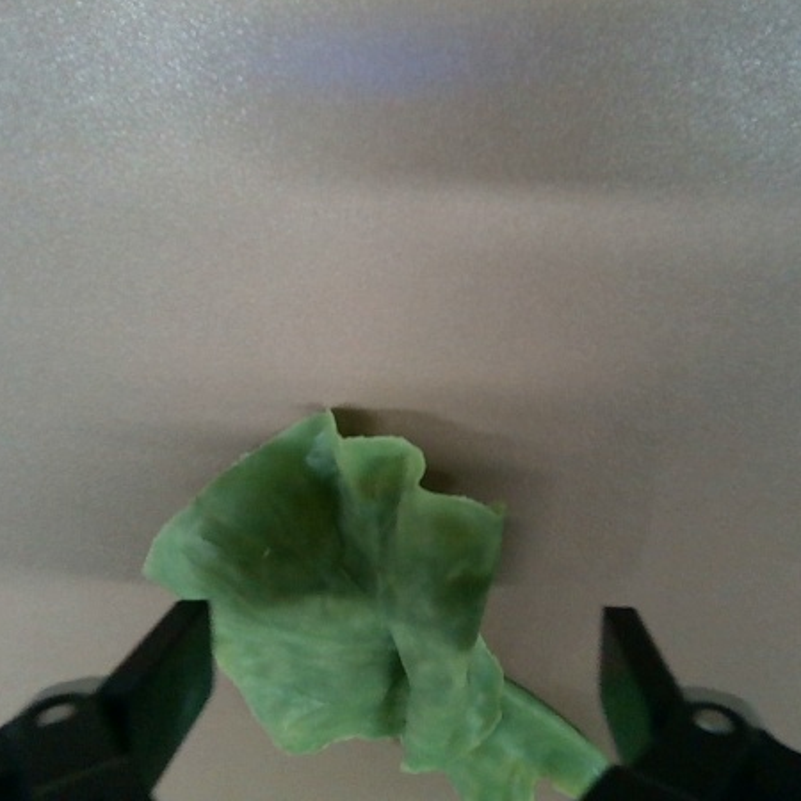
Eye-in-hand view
Q: The lettuce seen at (347, 613): lateral and vertical shift needed to align the TCP? In centimeters, please.
A: Shift 1.3 centimeters left and 0.9 centimeters up.
